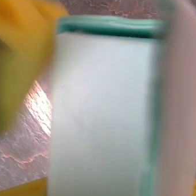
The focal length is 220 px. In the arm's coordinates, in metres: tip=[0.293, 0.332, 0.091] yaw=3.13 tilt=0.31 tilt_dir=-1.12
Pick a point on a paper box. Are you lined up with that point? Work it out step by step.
Paper box: pixel (105, 131)
Going straight down, the gripper lands at: (113, 184)
Offset right in the image ≈ 0.003 m
Offset up in the image ≈ 0.033 m
Image right, in the arm's axes = (cos(yaw), sin(yaw)) = (cos(3.13), sin(3.13)) = (-1.000, 0.012)
Image up, in the arm's axes = (-sin(yaw), cos(yaw)) = (-0.012, -1.000)
Move = offset right × image right + offset up × image up = 0.003 × (-1.000, 0.012) + 0.033 × (-0.012, -1.000) = (-0.003, -0.033) m
New position = tip + move = (0.293, 0.332) + (-0.003, -0.033) = (0.290, 0.299) m
Length of the move = √((-0.003)² + (-0.033)²) = 0.033 m
Lined up (within 0.02 m)? 0.033 ≥ 0.02, so no
